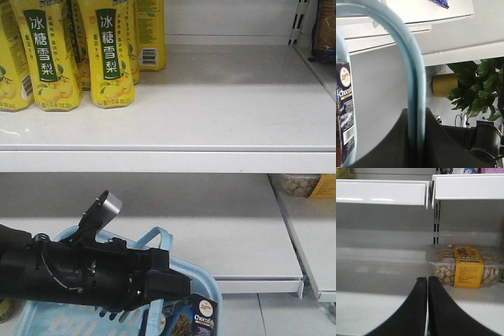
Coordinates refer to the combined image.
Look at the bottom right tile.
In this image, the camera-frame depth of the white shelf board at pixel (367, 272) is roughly 61 centimeters.
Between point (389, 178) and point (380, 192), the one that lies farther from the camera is point (389, 178).
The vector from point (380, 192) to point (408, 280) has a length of 37 centimeters.
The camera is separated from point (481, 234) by 59 centimeters.
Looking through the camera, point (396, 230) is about 63 centimeters away.
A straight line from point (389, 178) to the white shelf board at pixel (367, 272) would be 32 centimeters long.
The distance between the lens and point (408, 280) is 56 centimeters.
